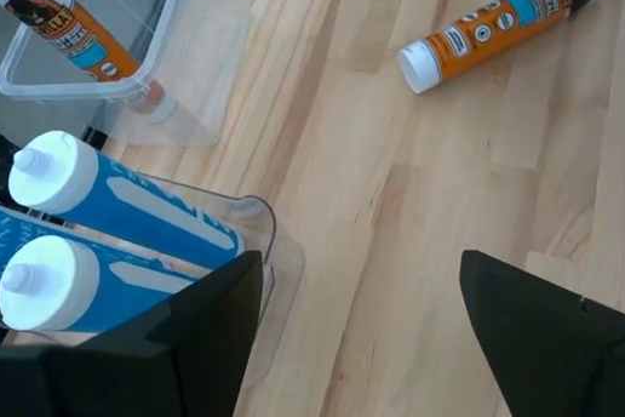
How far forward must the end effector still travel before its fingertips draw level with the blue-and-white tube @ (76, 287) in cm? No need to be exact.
7
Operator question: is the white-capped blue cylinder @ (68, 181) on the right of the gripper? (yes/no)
no
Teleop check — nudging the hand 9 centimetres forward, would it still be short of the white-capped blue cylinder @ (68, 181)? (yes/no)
yes
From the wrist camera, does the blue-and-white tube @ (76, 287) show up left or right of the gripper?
left
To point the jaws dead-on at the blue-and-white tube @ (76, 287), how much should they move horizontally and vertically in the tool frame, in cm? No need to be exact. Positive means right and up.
[-14, -5]
